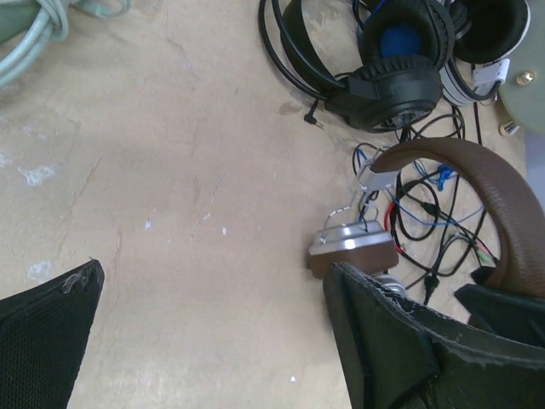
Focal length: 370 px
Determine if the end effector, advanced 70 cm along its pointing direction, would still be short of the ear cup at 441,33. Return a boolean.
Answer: False
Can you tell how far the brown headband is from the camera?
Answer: 20.8 cm.
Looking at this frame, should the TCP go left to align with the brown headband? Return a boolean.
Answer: False
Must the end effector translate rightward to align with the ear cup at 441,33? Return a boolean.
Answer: True
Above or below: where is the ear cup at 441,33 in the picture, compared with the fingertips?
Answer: Above.
